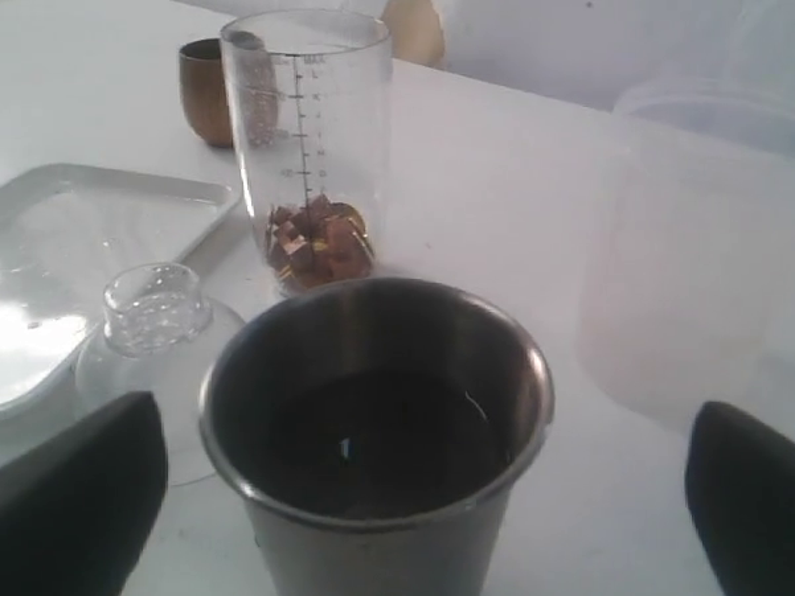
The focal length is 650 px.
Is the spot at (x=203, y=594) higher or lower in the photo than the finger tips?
lower
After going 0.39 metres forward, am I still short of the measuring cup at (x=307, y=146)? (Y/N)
N
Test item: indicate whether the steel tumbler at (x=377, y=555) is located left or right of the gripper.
left
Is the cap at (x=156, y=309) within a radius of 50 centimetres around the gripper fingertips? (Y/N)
Y
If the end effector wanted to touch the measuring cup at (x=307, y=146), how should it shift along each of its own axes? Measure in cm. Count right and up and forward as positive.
(-5.7, 2.6, 23.9)
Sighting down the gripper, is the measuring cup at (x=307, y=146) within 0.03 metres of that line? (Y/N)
N
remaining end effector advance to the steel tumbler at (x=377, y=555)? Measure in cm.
1.6
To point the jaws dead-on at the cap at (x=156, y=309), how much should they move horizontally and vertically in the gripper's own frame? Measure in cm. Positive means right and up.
(-12.0, -3.9)
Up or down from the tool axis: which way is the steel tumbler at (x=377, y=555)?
down
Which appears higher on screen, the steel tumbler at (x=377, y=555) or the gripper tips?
the gripper tips
